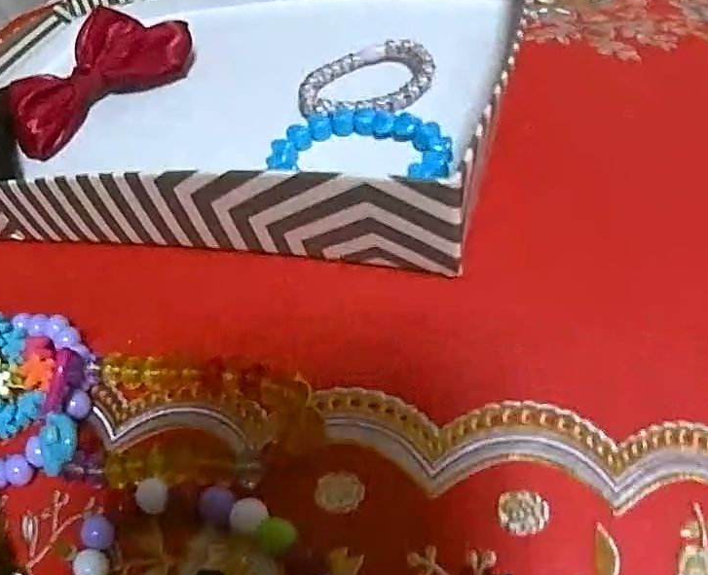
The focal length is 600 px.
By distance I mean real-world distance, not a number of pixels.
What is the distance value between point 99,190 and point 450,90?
146 millimetres

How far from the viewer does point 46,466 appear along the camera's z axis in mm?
147

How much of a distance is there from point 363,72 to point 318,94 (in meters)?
0.03

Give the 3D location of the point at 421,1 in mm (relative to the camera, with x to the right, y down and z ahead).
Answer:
(38, -170, 319)

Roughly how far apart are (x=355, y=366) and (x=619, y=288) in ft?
0.27

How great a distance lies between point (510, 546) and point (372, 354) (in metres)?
0.07

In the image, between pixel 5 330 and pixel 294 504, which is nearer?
pixel 294 504

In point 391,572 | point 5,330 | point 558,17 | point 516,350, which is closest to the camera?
point 391,572

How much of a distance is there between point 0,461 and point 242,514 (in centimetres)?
8.4

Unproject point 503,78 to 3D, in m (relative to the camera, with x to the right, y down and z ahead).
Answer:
(0.046, -0.069, 0.180)

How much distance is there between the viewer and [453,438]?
14.3 cm

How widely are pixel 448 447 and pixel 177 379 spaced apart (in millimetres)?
80

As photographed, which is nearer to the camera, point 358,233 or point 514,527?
point 514,527

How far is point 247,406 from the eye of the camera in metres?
0.16

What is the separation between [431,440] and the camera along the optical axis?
14.4 cm

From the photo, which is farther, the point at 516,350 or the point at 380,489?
the point at 516,350

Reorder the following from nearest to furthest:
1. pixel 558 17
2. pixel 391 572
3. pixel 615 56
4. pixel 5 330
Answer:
pixel 391 572
pixel 5 330
pixel 615 56
pixel 558 17

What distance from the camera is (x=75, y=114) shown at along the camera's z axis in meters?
0.29

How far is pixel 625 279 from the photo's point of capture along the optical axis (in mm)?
169

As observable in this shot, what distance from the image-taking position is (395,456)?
0.466ft

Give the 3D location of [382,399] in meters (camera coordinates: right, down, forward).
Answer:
(0.007, 0.029, 0.154)

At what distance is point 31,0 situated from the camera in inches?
32.85

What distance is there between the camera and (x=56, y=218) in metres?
0.21
